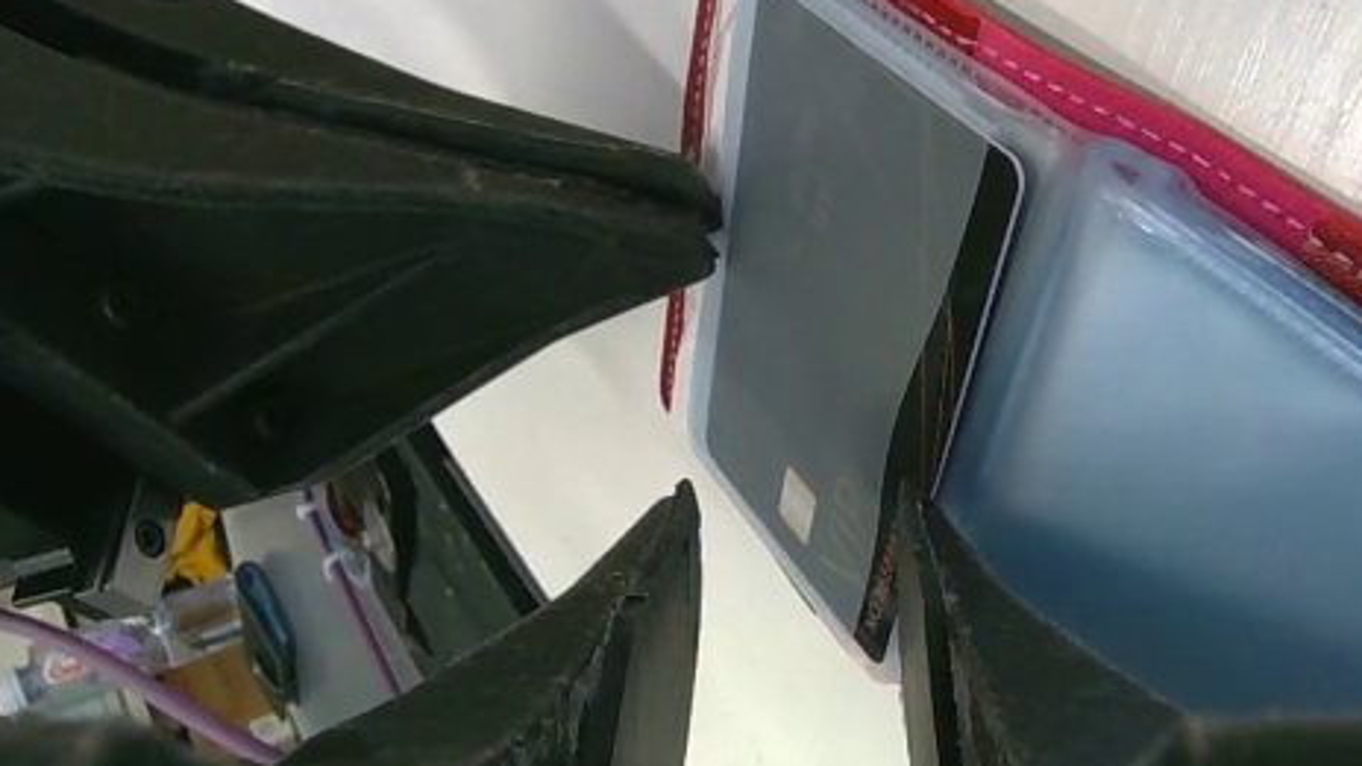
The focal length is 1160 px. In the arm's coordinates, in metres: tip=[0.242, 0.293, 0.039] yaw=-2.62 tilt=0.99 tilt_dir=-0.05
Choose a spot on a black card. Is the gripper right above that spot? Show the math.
Black card: at (873, 203)
Spot straight below the gripper: (891, 485)
Error right in the image ≈ -0.004 m
Error up in the image ≈ 0.039 m
Image right, in the arm's axes = (cos(yaw), sin(yaw)) = (cos(-2.62), sin(-2.62)) = (-0.867, -0.498)
Image up, in the arm's axes = (-sin(yaw), cos(yaw)) = (0.498, -0.867)
Move = error right * image right + error up * image up = -0.004 * (-0.867, -0.498) + 0.039 * (0.498, -0.867) = (0.023, -0.032) m
New position = tip + move = (0.242, 0.293) + (0.023, -0.032) = (0.265, 0.261) m
Distance to move = sqrt(0.023^2 + (-0.032)^2) = 0.039 m
Lined up (within 0.02 m)? 0.039 >= 0.02, so no
